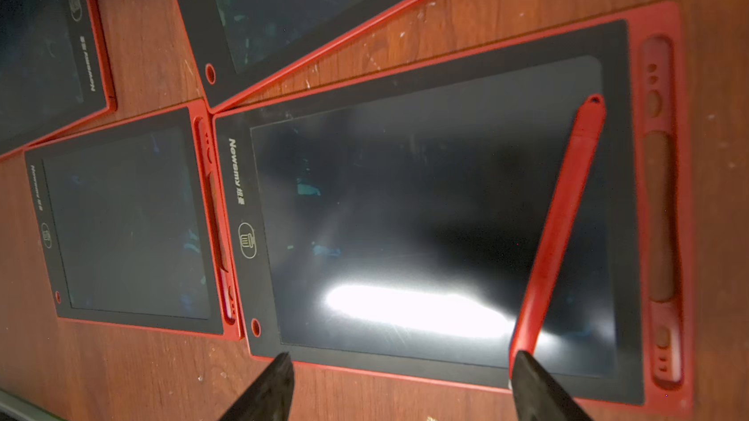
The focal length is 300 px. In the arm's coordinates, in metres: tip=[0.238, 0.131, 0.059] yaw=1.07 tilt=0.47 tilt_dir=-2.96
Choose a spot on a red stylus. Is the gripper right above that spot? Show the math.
Red stylus: pixel (589, 121)
Spot straight below the gripper: (442, 305)
Offset right in the image ~ 0.055 m
Offset up in the image ~ 0.078 m
Image right, in the arm's axes = (cos(yaw), sin(yaw)) = (cos(1.07), sin(1.07)) = (0.480, 0.877)
Image up, in the arm's axes = (-sin(yaw), cos(yaw)) = (-0.877, 0.480)
Move = offset right * image right + offset up * image up = 0.055 * (0.480, 0.877) + 0.078 * (-0.877, 0.480) = (-0.042, 0.086) m
Target = tip + move = (0.238, 0.131) + (-0.042, 0.086) = (0.196, 0.217) m
Length of the move = sqrt((-0.042)**2 + 0.086**2) = 0.096 m
Lined up (within 0.02 m)? 0.096 >= 0.02, so no
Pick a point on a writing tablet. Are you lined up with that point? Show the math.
Writing tablet: pixel (122, 195)
Spot straight below the gripper: (442, 305)
Offset right in the image ~ -0.230 m
Offset up in the image ~ 0.042 m
Image right, in the arm's axes = (cos(yaw), sin(yaw)) = (cos(1.07), sin(1.07)) = (0.480, 0.877)
Image up, in the arm's axes = (-sin(yaw), cos(yaw)) = (-0.877, 0.480)
Move = offset right * image right + offset up * image up = -0.230 * (0.480, 0.877) + 0.042 * (-0.877, 0.480) = (-0.147, -0.182) m
Target = tip + move = (0.238, 0.131) + (-0.147, -0.182) = (0.091, -0.051) m
Length of the move = sqrt((-0.147)**2 + (-0.182)**2) = 0.234 m
Lined up (within 0.02 m)? 0.234 >= 0.02, so no
